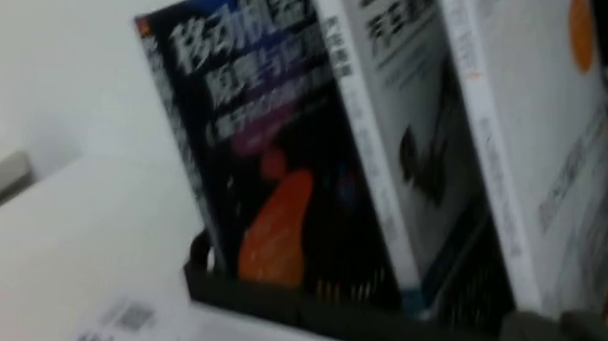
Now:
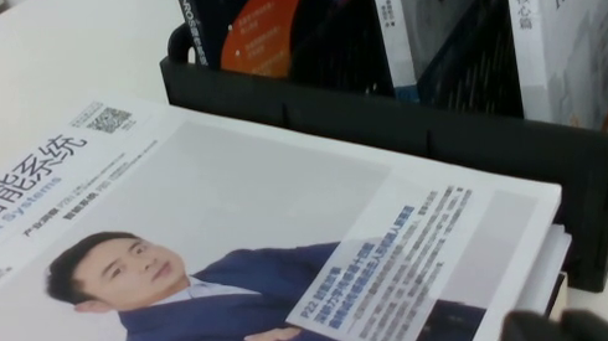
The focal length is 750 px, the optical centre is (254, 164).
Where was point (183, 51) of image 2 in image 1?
[203, 255]
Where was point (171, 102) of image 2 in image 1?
[193, 297]
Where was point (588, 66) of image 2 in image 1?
[576, 275]
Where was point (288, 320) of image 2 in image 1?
out of view
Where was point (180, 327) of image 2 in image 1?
out of view
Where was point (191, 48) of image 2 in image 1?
[211, 250]
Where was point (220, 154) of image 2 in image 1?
out of view
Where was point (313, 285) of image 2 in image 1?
out of view
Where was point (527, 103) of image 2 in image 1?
hidden
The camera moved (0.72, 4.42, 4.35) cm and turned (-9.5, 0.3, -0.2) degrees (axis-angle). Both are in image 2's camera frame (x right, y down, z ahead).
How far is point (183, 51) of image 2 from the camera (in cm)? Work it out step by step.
Match in image 1: (203, 255)
Lens distortion: small
Corrected for the turn = (203, 255) rotated by (9.5, -0.3, 0.2) degrees = (199, 130)
Parallax in y = 130 - 51 = 79 px
Pixels from centre = 130 - 164 = -34 px
Depth = (focal length * move down - pixels from centre * move ahead) / parallax = (750 * 4.42 - (-34) * 4.35) / 79 = (3315 - (-147.9)) / 79 = 3462.9 / 79 = 43.8 cm
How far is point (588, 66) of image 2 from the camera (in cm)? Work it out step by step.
Match in image 1: (576, 275)
Lens distortion: small
Corrected for the turn = (576, 275) rotated by (9.5, -0.3, 0.2) degrees = (568, 151)
Parallax in y = 151 - 66 = 85 px
Pixels from centre = 151 - 164 = -13 px
Depth = (focal length * move down - pixels from centre * move ahead) / parallax = (750 * 4.42 - (-13) * 4.35) / 85 = (3315 - (-56.55)) / 85 = 3371.55 / 85 = 39.7 cm
